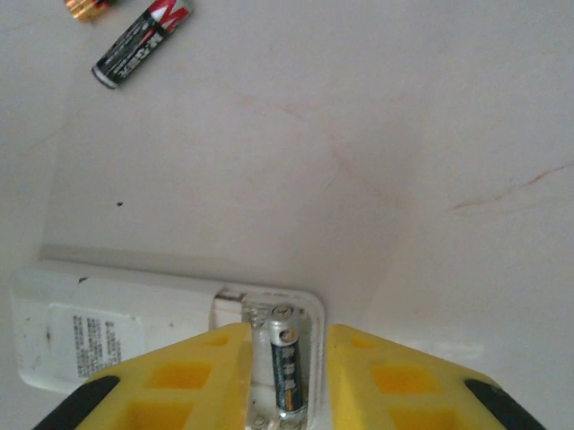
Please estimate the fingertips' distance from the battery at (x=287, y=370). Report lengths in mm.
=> Estimated at 26 millimetres.
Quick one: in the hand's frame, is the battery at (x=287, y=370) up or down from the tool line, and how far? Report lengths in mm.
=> Shift 24 millimetres down.
